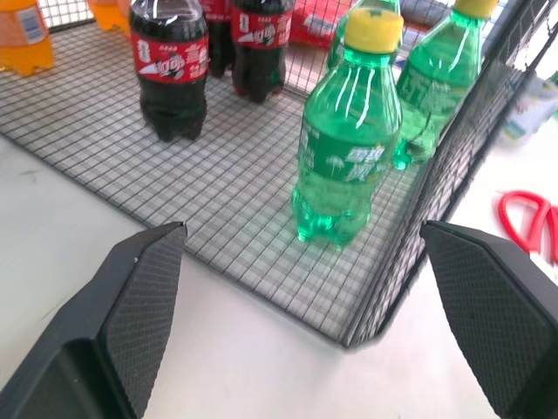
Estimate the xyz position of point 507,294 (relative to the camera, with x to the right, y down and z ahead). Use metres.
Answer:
(0.045, 0.017, 0.065)

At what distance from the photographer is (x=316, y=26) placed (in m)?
0.510

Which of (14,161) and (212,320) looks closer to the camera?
(212,320)

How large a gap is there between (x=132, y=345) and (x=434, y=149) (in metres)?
0.376

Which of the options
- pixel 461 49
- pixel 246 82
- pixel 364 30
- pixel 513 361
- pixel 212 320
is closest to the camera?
pixel 513 361

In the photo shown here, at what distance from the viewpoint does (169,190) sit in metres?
0.299

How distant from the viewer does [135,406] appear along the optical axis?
0.213 feet

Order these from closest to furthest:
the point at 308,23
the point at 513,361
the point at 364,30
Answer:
the point at 513,361 → the point at 364,30 → the point at 308,23

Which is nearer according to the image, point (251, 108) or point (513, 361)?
point (513, 361)

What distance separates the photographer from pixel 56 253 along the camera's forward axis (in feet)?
0.792

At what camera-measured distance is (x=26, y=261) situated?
9.22 inches

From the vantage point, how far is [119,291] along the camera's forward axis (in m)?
0.062

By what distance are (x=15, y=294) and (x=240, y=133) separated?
242 mm

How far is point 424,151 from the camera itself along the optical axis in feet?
1.178

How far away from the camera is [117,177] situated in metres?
0.300

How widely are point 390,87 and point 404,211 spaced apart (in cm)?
16.1

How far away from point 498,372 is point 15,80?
475mm

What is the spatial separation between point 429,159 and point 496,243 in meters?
0.334

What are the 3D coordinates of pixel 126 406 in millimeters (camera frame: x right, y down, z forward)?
(-28, 37, 63)

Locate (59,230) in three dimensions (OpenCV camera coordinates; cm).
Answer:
(-16.1, 1.7, 25.4)

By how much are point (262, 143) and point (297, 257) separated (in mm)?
145

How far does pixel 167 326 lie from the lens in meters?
0.085
